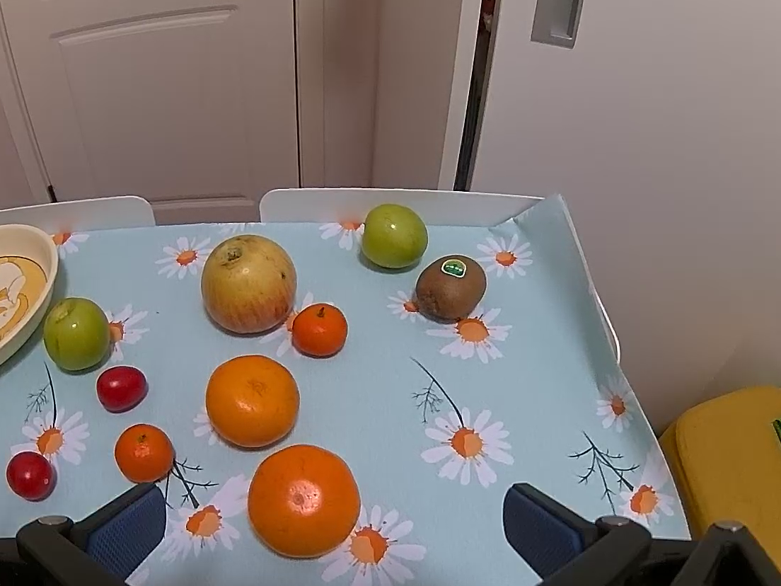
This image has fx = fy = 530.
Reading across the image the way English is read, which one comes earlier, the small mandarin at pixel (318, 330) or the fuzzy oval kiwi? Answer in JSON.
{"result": "the small mandarin"}
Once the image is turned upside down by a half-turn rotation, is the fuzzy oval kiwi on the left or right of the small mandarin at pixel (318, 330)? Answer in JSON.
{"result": "left"}
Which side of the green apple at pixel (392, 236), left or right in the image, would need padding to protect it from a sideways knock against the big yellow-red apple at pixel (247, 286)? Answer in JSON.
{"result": "left"}
